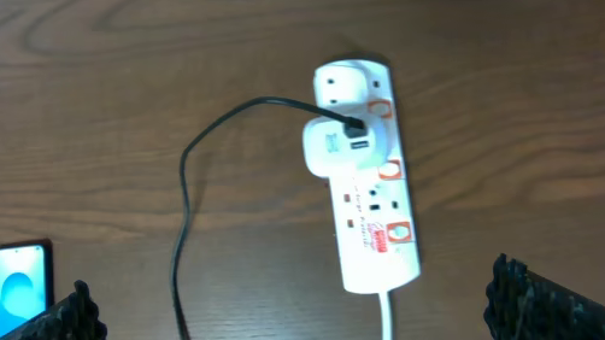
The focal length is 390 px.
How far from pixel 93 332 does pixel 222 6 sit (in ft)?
1.28

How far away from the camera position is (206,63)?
0.41m

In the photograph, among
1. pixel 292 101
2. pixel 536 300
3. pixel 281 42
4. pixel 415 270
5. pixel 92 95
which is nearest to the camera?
pixel 536 300

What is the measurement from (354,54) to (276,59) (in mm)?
78

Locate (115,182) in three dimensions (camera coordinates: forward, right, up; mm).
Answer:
(409, -201, -14)

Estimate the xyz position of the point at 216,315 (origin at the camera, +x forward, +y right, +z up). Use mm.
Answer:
(376, -84, -141)

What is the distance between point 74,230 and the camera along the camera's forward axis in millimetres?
410

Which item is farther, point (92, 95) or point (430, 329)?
point (92, 95)

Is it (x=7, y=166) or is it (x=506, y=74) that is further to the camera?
(x=7, y=166)

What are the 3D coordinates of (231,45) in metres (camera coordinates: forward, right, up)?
(0.406, -0.074, 0.131)

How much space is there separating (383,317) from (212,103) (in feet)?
0.87

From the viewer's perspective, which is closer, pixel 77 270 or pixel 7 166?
pixel 77 270

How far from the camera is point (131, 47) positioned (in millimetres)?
425

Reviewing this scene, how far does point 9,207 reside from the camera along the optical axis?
42.6 cm

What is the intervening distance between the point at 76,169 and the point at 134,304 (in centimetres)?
16.1

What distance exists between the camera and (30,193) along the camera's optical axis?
1.389 ft

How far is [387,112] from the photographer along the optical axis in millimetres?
352

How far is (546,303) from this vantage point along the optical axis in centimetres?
7.8

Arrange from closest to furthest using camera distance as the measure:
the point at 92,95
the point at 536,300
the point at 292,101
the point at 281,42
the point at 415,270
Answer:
the point at 536,300, the point at 415,270, the point at 292,101, the point at 281,42, the point at 92,95

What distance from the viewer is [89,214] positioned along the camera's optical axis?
40.9cm

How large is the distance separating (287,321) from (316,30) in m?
0.28

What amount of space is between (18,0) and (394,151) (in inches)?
19.02

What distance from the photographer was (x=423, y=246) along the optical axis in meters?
0.35
